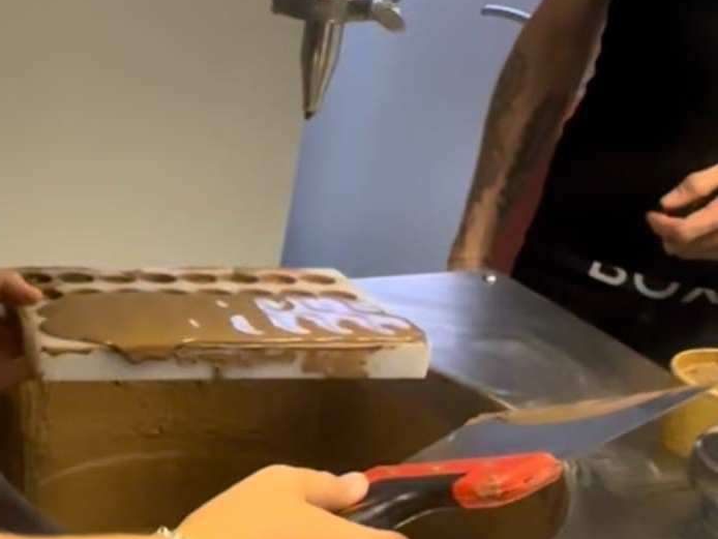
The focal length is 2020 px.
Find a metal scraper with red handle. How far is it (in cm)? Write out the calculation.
Position in the image: (505, 456)
Endpoints: (342, 513), (701, 387)
Span in pixels = √((701 − 342)² + (513 − 387)²) = 380 px
Actual span ≈ 21.2 cm
Distance = focal length × actual span / span in pixels = 2020 × 21.2 / 380 = 112.7 cm
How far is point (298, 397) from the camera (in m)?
1.375
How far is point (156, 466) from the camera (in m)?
1.352
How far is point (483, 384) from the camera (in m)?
1.348
